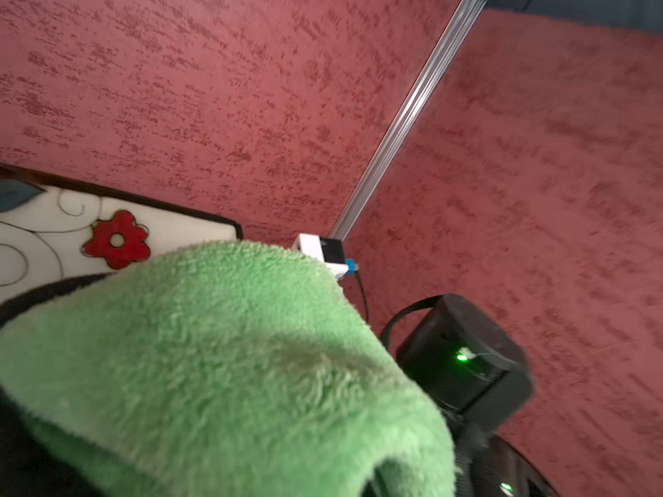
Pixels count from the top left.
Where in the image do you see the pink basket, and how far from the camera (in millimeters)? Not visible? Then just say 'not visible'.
not visible
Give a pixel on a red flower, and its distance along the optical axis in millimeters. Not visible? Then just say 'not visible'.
(x=117, y=245), 183 millimetres
